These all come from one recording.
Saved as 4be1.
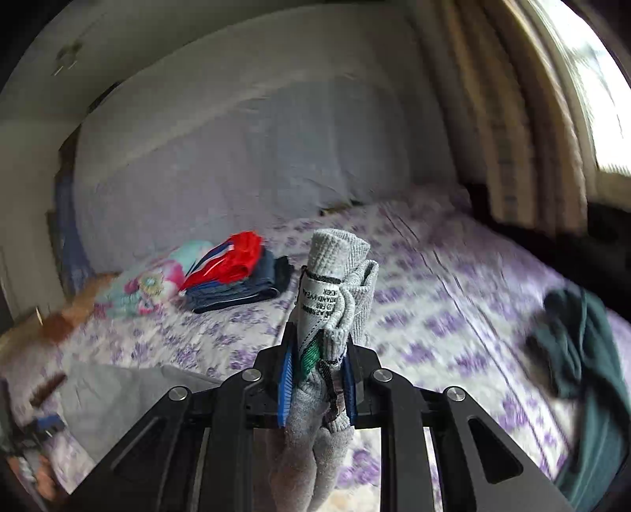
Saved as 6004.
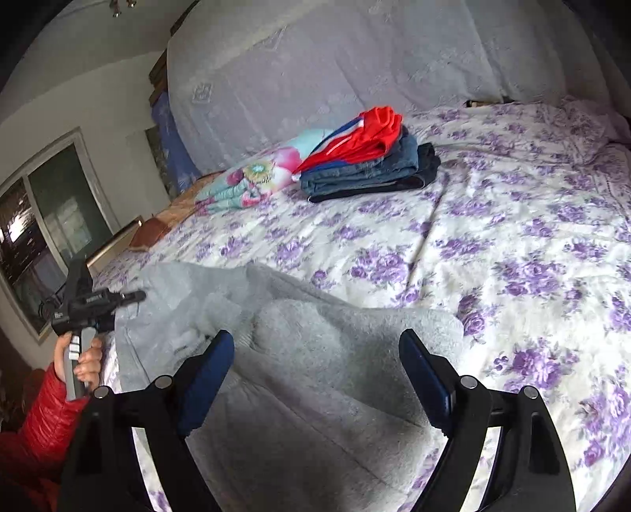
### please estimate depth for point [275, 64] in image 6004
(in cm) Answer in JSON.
{"estimate_cm": 66.8}

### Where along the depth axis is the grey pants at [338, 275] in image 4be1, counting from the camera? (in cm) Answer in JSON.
{"estimate_cm": 9.7}

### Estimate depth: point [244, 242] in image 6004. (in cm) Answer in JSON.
{"estimate_cm": 44.6}

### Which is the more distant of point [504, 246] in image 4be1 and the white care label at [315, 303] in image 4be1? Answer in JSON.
{"estimate": "point [504, 246] in image 4be1"}

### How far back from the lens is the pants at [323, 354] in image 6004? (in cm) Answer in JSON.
{"estimate_cm": 13.6}

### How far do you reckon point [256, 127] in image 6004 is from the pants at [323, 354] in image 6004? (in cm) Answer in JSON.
{"estimate_cm": 105.6}

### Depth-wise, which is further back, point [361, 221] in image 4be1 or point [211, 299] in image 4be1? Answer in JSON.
{"estimate": "point [361, 221] in image 4be1"}

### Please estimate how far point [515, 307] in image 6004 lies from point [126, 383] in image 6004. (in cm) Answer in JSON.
{"estimate_cm": 37.1}

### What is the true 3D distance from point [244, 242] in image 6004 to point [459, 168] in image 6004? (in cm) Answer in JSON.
{"estimate_cm": 45.0}

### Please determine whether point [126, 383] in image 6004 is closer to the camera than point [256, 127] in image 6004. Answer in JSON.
{"estimate": true}

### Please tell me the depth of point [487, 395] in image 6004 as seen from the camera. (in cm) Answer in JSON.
{"estimate_cm": 5.8}

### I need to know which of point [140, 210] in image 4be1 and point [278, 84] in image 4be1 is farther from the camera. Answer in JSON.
{"estimate": "point [140, 210] in image 4be1"}

